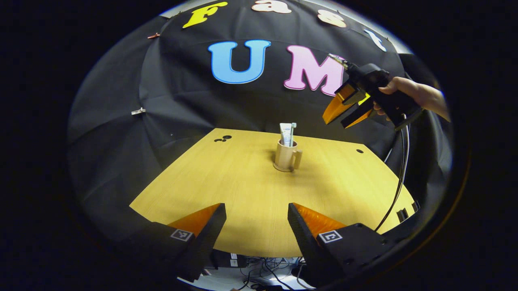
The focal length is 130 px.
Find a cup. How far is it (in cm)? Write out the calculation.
Position in the image: (288, 154)
Edge pixels: (275, 153), (301, 158)
Apparent span = √((301 − 275)² + (158 − 153)²) = 26 px
Actual span ≈ 9.7 cm
Distance = focal length × actual span ÷ apparent span = 130 × 9.7 ÷ 26 = 48.5 cm
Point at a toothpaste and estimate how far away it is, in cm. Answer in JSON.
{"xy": [285, 125], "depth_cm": 46.5}
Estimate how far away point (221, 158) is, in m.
0.521
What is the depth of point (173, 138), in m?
0.677
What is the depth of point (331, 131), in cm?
72.8
